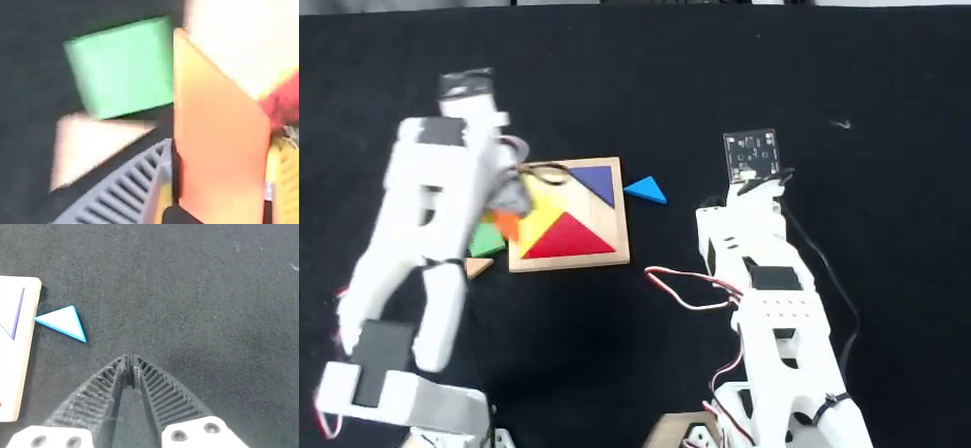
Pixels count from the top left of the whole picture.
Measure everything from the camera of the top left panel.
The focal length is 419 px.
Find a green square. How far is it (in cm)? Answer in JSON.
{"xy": [121, 66], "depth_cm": 16.9}
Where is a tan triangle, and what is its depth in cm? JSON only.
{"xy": [90, 144], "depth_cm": 18.2}
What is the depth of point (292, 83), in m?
0.18
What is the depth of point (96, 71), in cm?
16.9
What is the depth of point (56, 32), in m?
0.17
